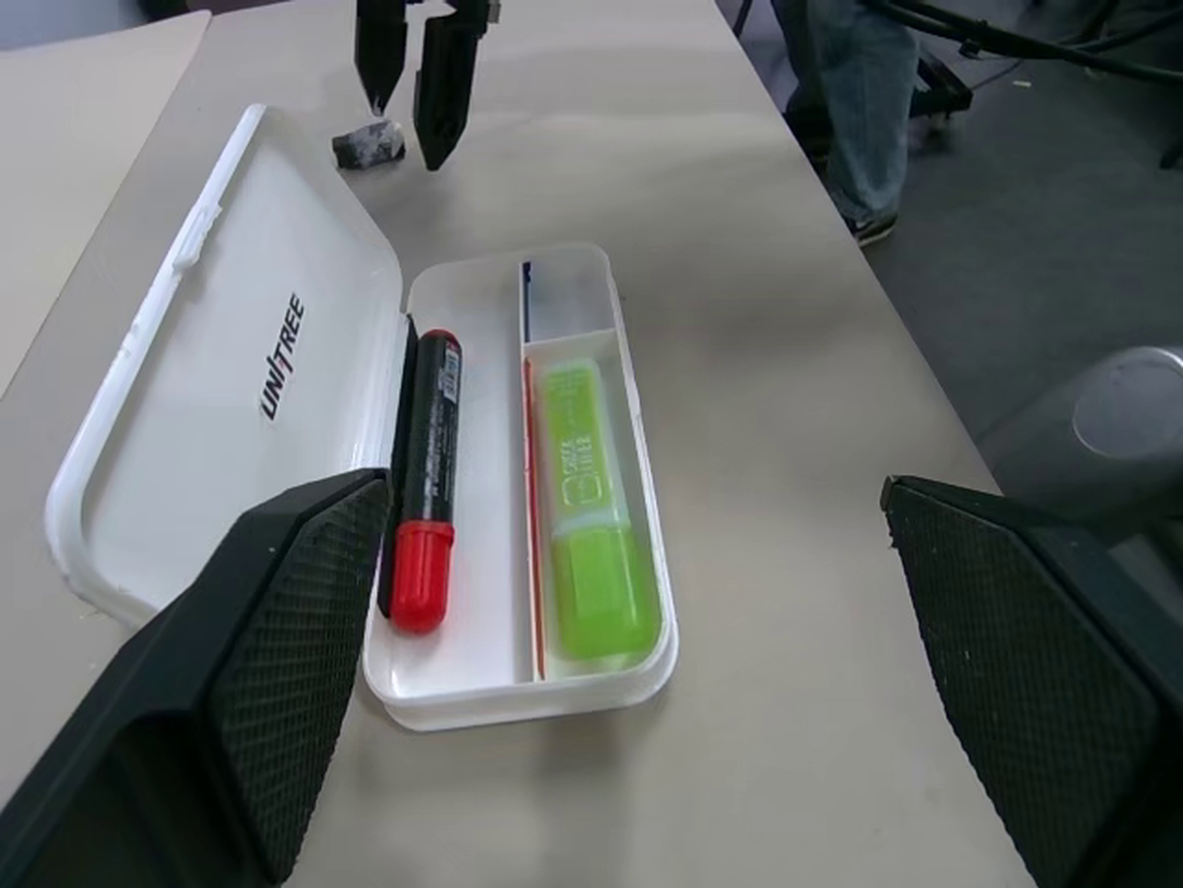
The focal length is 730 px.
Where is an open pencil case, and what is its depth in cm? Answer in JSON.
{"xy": [222, 398], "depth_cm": 17.4}
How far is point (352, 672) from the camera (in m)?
0.086
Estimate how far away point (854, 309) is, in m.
0.271
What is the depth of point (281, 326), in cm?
20.7
